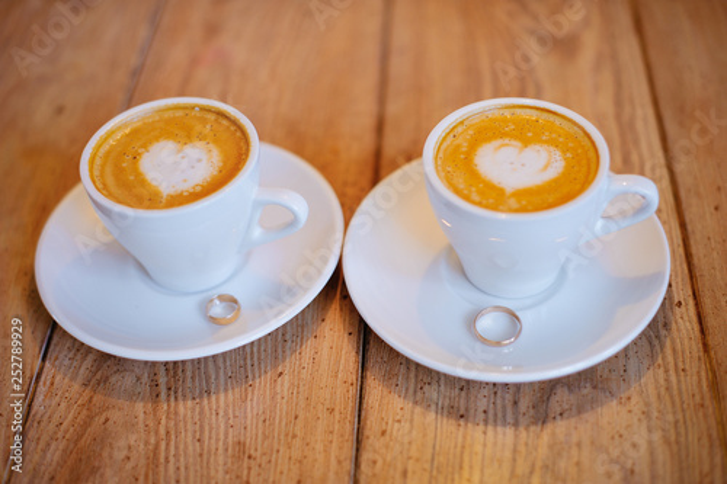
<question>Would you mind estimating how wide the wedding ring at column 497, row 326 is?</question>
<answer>2.0 cm.</answer>
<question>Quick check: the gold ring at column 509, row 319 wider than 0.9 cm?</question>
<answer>Yep.</answer>
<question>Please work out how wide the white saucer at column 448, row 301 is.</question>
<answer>13.4 cm.</answer>
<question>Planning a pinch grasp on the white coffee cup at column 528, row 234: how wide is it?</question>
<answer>8.9 cm.</answer>
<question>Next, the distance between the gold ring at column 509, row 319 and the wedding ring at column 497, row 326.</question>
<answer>0.7 cm.</answer>
